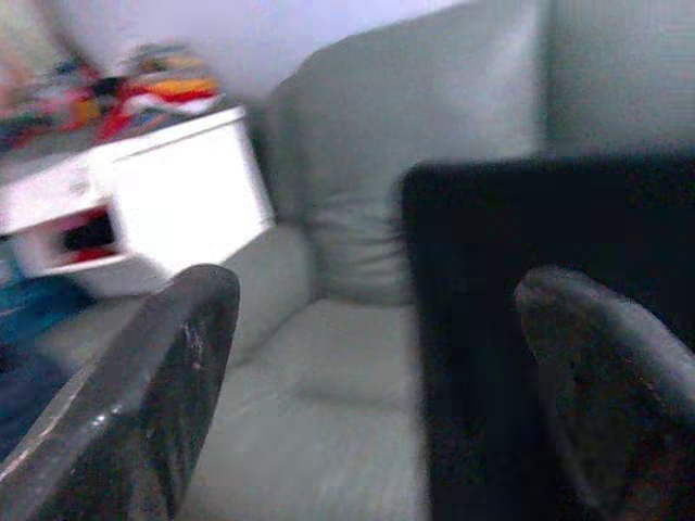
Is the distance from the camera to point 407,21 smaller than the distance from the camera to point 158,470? nope
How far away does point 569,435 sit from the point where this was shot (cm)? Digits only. 8.1
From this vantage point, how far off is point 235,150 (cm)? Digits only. 101.0
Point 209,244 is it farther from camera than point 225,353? yep
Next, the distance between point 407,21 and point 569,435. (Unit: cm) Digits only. 95.5
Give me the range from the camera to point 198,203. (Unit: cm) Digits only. 91.6
